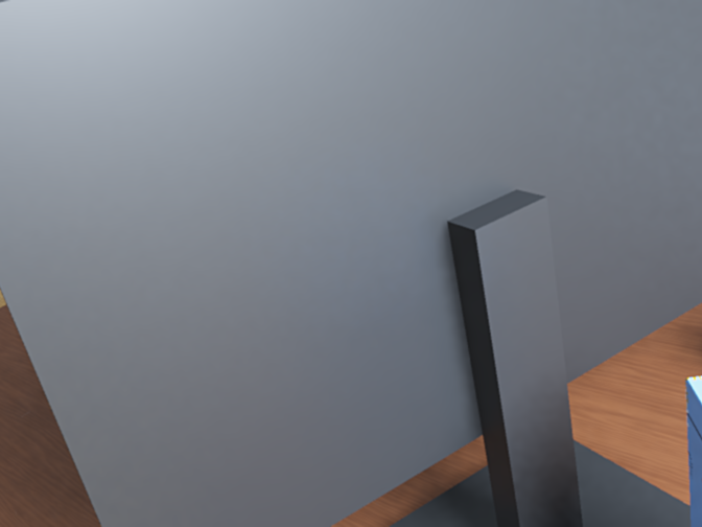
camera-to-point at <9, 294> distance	34 centimeters.
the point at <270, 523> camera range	45 centimeters.
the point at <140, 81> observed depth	35 centimeters.
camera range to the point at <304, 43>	39 centimeters.
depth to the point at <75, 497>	76 centimeters.
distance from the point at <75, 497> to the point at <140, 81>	54 centimeters.
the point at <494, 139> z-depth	47 centimeters.
